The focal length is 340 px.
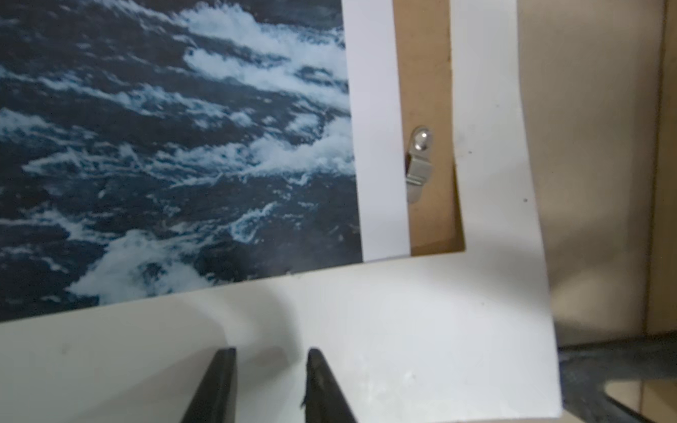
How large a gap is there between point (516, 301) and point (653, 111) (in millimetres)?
96

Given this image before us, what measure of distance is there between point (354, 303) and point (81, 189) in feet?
0.276

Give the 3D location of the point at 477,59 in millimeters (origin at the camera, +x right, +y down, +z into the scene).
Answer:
(45, -48, 120)

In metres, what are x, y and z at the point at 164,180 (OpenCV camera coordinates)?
(-0.046, -0.008, 0.082)

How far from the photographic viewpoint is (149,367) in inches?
3.50

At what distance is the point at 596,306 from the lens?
0.532 feet

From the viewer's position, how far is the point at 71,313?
7.8cm

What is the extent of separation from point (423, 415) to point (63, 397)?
108 millimetres

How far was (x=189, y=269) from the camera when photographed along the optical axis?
8.9 centimetres

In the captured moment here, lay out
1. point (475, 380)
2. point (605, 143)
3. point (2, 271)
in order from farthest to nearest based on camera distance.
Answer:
1. point (605, 143)
2. point (475, 380)
3. point (2, 271)

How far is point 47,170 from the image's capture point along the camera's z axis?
0.230ft

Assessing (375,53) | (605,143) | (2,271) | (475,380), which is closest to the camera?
(2,271)

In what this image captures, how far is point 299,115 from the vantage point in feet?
0.312

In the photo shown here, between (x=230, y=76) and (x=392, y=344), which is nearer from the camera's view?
(x=230, y=76)

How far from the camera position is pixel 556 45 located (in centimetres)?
13.4

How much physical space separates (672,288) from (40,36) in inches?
9.18

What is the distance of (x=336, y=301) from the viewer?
11.0cm

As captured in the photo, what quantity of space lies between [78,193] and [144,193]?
0.016 meters

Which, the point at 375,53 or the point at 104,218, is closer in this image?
the point at 104,218

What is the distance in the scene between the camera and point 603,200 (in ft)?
0.511

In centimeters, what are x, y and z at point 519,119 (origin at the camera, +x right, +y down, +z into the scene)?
(6.1, -3.1, 13.2)

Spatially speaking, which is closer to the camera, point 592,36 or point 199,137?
point 199,137
